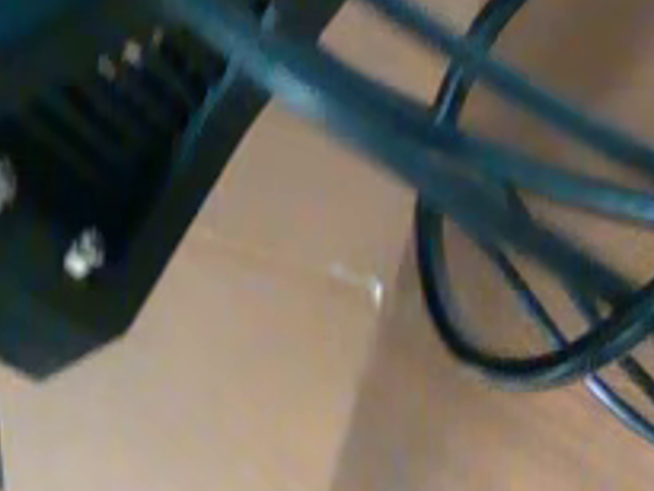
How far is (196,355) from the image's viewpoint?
91.6 cm

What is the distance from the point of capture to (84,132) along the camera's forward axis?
14.9 cm

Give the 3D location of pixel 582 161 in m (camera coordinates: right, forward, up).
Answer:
(0.167, 0.676, 0.056)

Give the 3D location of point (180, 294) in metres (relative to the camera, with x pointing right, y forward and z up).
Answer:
(-0.127, 0.909, -0.042)

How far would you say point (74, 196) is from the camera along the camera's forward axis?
15.5cm

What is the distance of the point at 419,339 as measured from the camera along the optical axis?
859 millimetres

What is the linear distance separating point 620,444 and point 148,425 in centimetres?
47.5

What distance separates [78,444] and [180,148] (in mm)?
786

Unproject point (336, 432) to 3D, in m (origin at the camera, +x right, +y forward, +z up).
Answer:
(0.009, 0.954, -0.166)

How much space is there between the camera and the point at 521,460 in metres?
0.645

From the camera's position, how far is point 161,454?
3.011ft

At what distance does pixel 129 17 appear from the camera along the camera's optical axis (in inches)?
5.48

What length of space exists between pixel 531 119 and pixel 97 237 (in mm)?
642

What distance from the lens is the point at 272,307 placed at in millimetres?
928

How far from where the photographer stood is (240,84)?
15.6 cm

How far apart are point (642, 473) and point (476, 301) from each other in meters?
0.259
